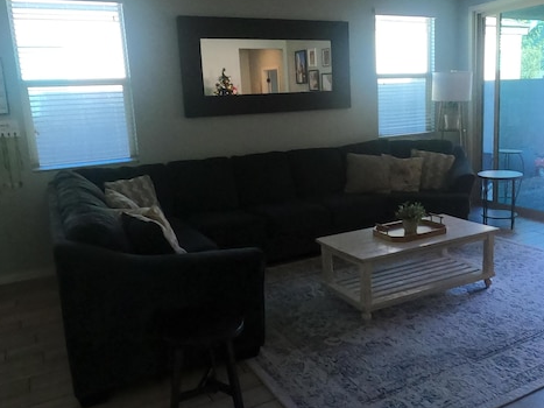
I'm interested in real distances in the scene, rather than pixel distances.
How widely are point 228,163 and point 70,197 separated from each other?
180cm

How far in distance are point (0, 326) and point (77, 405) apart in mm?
1259

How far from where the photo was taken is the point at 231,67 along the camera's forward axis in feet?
14.7

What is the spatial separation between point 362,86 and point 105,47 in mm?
2625

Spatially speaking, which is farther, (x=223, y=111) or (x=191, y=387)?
(x=223, y=111)

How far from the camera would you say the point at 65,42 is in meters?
3.95

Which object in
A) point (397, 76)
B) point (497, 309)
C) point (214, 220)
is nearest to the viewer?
point (497, 309)

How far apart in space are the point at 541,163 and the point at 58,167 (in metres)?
4.74

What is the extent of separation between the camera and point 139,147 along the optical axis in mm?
4301

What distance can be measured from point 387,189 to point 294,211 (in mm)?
1075

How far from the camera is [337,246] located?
310 cm

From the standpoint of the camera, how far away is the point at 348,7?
489 centimetres

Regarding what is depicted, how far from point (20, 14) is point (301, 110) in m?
2.53

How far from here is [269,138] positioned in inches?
188

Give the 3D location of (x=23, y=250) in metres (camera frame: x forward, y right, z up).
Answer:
(4.06, -2.02, -0.37)

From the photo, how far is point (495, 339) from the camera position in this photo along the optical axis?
103 inches

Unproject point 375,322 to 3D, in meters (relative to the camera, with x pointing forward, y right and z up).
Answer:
(2.92, 0.65, -0.73)

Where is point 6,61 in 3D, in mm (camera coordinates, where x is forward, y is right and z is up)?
(3787, -2038, 1104)

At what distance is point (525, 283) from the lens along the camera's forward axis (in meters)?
3.29

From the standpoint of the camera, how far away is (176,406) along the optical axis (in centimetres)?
211

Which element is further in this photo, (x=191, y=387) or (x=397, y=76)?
(x=397, y=76)

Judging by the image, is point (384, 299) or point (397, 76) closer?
point (384, 299)

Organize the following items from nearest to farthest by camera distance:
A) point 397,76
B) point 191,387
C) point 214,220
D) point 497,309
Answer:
point 191,387 → point 497,309 → point 214,220 → point 397,76
